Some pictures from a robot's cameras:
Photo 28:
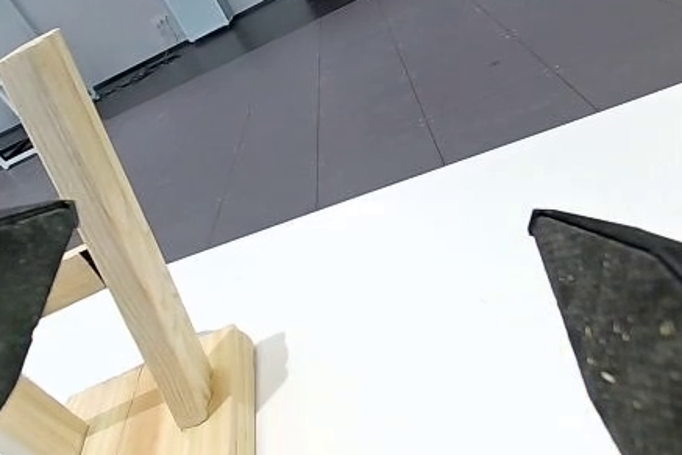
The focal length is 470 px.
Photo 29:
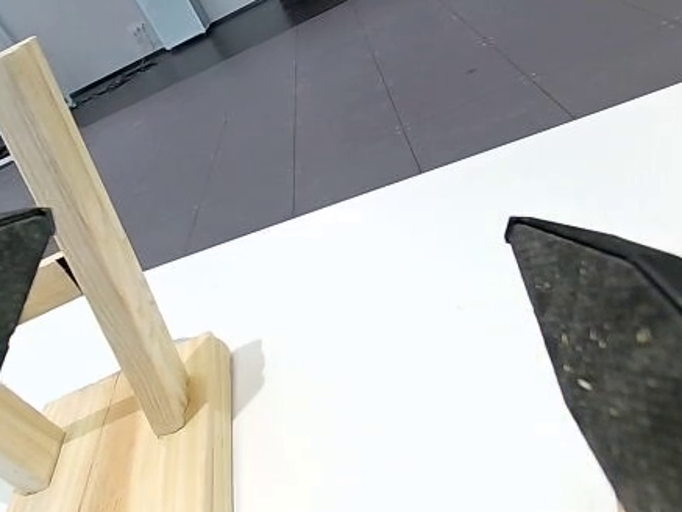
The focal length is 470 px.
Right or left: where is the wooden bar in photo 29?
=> Left.
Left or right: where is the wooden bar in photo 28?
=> Left.
